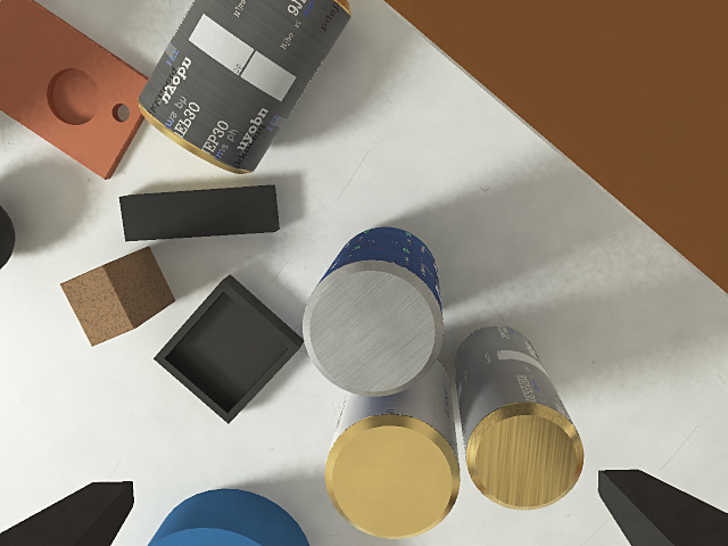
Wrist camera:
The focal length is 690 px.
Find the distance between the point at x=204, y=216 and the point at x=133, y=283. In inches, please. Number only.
2.3
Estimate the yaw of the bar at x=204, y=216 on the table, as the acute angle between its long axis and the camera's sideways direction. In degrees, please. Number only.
4
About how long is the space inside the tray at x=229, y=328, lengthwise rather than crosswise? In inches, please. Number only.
2.4
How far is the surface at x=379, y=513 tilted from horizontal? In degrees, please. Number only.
0
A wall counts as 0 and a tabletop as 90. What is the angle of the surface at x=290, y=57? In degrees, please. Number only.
43
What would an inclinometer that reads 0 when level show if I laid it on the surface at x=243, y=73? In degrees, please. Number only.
21
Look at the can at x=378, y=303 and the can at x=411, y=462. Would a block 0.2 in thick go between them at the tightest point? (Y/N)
Y
